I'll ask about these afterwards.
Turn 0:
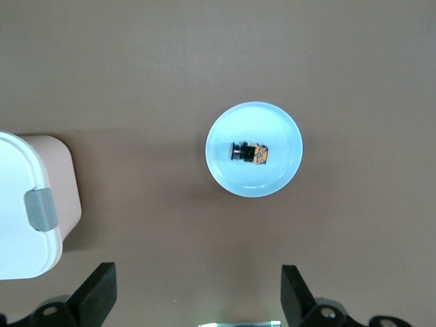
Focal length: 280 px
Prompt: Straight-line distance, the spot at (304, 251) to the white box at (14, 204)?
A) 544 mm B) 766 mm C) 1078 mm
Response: A

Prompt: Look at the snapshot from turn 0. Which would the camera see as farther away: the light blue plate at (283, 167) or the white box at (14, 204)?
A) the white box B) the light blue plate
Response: B

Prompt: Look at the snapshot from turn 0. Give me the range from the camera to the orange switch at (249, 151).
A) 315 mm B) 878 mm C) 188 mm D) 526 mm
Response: D

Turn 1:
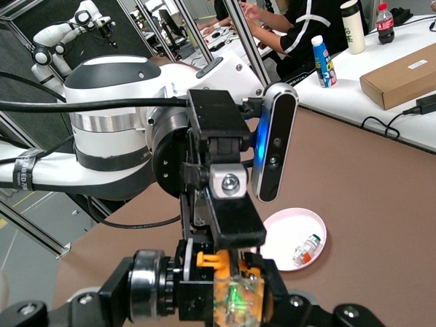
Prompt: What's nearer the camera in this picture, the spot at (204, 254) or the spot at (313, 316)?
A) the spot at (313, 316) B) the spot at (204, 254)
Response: A

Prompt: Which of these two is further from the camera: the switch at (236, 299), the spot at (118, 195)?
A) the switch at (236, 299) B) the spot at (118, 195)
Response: B

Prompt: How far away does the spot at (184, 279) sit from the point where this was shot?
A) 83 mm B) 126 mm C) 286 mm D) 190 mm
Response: B

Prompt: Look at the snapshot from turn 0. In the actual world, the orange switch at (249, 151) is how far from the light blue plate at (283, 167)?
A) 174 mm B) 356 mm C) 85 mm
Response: C

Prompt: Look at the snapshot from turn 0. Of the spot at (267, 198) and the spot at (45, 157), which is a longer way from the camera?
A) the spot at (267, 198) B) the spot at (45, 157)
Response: A

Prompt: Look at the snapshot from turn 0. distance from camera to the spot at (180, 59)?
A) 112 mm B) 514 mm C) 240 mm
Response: B

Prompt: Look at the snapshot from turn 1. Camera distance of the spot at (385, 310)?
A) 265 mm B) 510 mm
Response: B

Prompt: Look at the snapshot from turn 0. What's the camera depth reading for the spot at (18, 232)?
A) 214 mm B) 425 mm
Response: B

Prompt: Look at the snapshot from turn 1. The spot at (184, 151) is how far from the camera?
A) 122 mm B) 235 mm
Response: B

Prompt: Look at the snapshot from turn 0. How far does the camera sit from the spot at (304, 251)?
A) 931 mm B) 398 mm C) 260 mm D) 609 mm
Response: D

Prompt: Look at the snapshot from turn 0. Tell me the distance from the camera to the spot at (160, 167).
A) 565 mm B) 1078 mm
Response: A

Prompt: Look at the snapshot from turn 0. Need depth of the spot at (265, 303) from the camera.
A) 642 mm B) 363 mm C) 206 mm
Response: A

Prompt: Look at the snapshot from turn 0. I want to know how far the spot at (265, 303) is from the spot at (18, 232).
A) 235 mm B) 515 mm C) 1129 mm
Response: B

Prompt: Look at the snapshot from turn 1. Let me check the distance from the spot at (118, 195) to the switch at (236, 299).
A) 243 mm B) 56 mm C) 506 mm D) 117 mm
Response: A

